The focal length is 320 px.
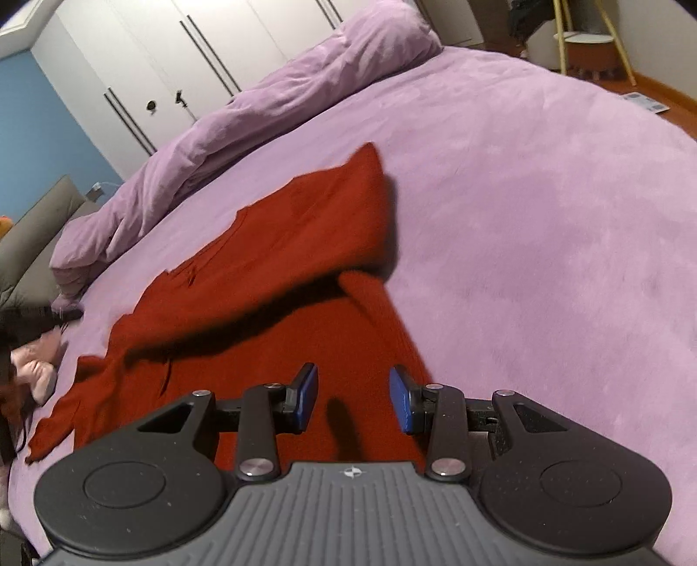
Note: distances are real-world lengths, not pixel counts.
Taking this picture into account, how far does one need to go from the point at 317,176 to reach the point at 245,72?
6.261 feet

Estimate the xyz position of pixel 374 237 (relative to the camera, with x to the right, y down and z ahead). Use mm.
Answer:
(15, -41, 226)

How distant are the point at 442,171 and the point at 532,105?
0.158 meters

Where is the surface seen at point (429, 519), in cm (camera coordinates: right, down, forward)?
(1.3, 3.7, 4.3)

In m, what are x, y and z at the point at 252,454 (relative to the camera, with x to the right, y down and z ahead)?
(-0.021, 0.033, 0.061)

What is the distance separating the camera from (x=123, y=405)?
27.7cm

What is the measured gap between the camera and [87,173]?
5.400 feet

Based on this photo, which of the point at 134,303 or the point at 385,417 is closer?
the point at 385,417

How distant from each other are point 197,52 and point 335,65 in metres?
1.582

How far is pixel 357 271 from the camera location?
0.215 meters

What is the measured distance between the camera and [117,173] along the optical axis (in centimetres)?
194.1

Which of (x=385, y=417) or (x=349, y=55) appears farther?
(x=349, y=55)

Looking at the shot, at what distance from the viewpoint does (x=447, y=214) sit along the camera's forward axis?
23.1cm

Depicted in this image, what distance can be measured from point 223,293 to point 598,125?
1.335ft

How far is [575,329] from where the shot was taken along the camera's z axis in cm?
12.2

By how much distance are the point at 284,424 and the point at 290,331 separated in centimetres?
13.1

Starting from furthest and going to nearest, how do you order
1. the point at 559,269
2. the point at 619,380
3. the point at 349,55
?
the point at 349,55 > the point at 559,269 > the point at 619,380

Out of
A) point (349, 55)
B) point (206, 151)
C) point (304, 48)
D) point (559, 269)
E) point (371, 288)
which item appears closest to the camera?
point (559, 269)

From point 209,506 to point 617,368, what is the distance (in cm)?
14.7

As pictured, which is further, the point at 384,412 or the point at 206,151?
the point at 206,151

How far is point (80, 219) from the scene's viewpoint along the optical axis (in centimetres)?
101.9

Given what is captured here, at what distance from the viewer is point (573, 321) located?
0.411 feet

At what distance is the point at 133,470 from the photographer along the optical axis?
4.7 cm
